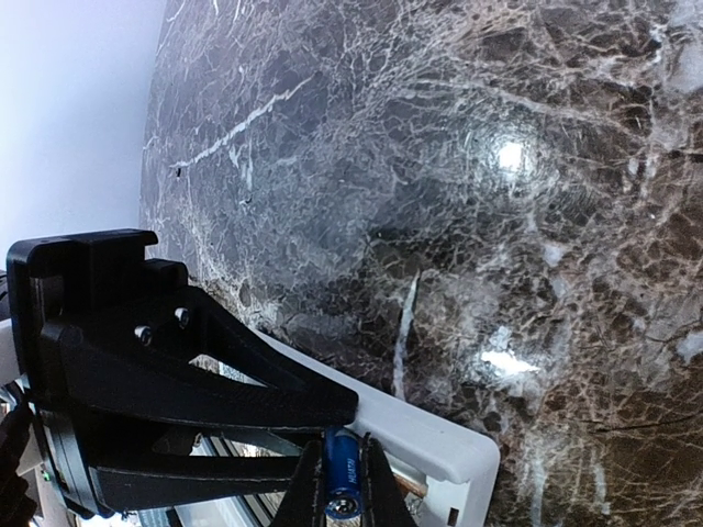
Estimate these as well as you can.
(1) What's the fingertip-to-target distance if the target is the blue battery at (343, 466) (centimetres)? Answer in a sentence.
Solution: The Euclidean distance from the gripper fingertips to the blue battery at (343, 466) is 0.9 cm.
